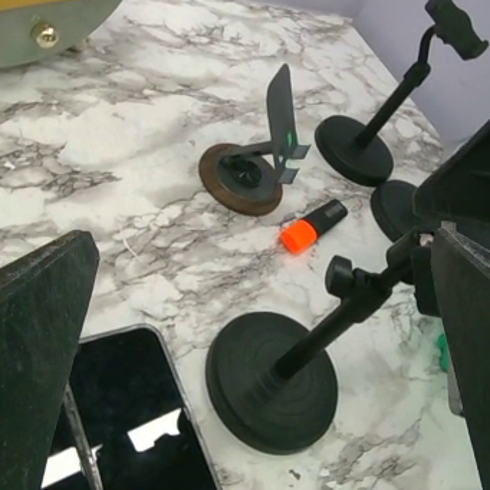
Prompt: How far am I from the orange-capped marker near (302, 233), measured at the fingertips in centimetres?
Response: 41.2 cm

Prompt: What side-to-side motion aligns the claw with the small stand near (234, 173) in centimetres?
Response: left by 4.8 cm

Prompt: Determine if the end effector, advanced 10 cm along its pointing direction, would still be short of the brown disc near (245, 204).
Response: yes

Prompt: Left or right of the claw is the phone near (135, 424)?
Response: left

Prompt: What's the sideways correction so the jaws line up with the brown disc near (245, 204) in centimetres?
Response: left by 3.7 cm

